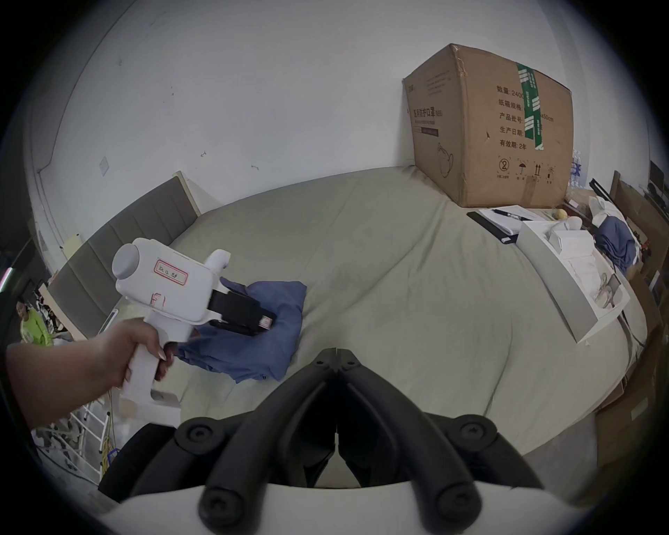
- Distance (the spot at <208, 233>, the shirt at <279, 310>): 0.75 meters
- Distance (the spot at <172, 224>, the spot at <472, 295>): 1.49 meters
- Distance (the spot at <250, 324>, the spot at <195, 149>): 1.38 meters
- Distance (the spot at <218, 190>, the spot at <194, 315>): 1.31 meters
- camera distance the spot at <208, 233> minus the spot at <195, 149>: -0.15 meters
